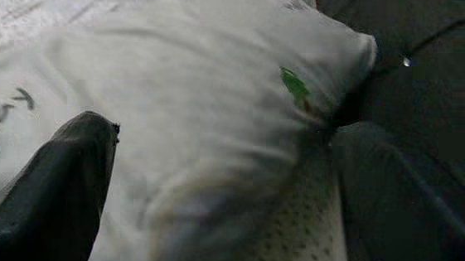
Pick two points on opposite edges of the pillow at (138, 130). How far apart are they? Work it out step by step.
True span ≈ 26.7 cm
Endpoints: (21, 46), (261, 218)
Apparent span = √((261 − 21)² + (218 − 46)²) = 295 px
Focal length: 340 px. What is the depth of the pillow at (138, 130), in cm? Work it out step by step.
Distance from the camera = focal length × true span ÷ apparent span = 340 × 26.7 ÷ 295 = 30.8 cm
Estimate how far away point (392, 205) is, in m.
0.075
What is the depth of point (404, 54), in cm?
42.2
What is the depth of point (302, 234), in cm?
39.9
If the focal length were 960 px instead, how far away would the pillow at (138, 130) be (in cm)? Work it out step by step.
Distance from the camera = focal length × true span ÷ apparent span = 960 × 26.7 ÷ 295 = 86.9 cm
